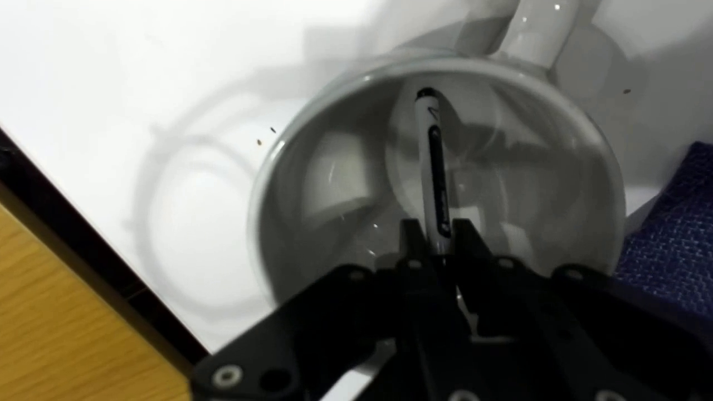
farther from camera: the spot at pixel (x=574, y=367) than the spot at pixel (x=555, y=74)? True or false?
false

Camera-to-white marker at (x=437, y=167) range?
16.0 cm

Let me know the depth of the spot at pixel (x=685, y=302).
20.5 cm

